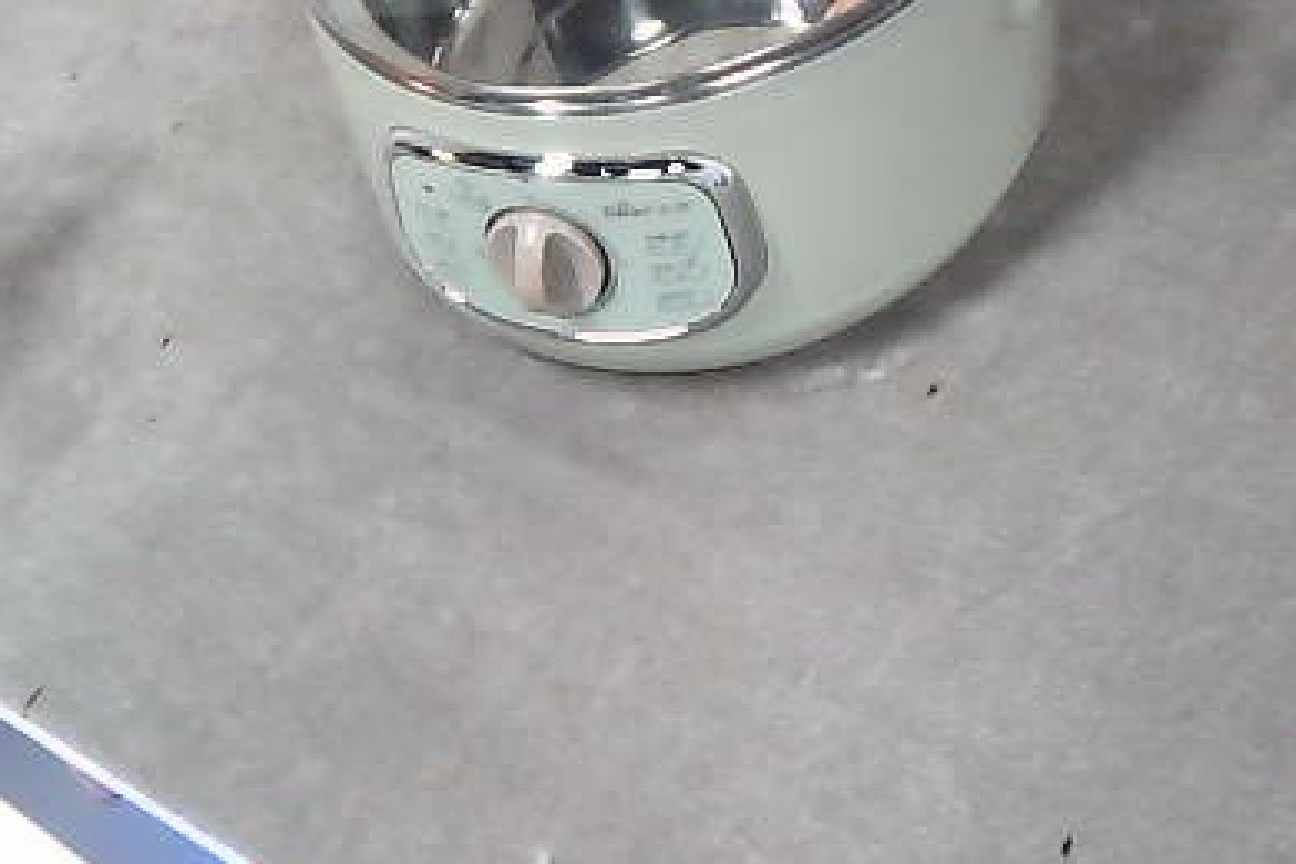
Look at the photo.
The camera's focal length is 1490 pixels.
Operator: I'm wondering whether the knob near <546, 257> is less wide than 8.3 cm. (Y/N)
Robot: Y
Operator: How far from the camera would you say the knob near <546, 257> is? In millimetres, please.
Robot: 442 mm
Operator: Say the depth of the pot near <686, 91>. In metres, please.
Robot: 0.404 m
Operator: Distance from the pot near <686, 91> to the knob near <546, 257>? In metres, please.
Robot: 0.064 m
